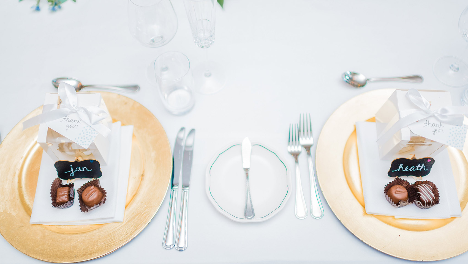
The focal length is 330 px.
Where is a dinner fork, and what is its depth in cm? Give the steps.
Pixel: (306, 145)
Edges: (304, 114), (318, 219)
Size in the image = sqrt((318 - 304)^2 + (219 - 114)^2) = 106 px
Physical size: about 20.7 cm
Depth = focal length * physical size / size in the image = 330 * 20.7 / 106 = 64.4 cm
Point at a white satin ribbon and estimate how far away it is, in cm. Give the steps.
Pixel: (70, 109)
Edges: (23, 122), (106, 115)
Size in the image = sqrt((106 - 23)^2 + (122 - 115)^2) = 83 px
Physical size: about 14.3 cm
Depth = focal length * physical size / size in the image = 330 * 14.3 / 83 = 56.9 cm
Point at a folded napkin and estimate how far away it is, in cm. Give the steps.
Pixel: (382, 179)
Edges: (358, 154), (460, 212)
Size in the image = sqrt((460 - 358)^2 + (212 - 154)^2) = 117 px
Physical size: about 21.1 cm
Depth = focal length * physical size / size in the image = 330 * 21.1 / 117 = 59.5 cm
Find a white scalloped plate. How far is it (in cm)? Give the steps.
Pixel: (259, 179)
Edges: (206, 179), (290, 186)
Size in the image = sqrt((290 - 206)^2 + (186 - 179)^2) = 84 px
Physical size: about 15.6 cm
Depth = focal length * physical size / size in the image = 330 * 15.6 / 84 = 61.3 cm
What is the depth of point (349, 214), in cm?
56.7
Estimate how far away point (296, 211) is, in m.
0.59
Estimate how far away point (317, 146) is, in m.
0.62
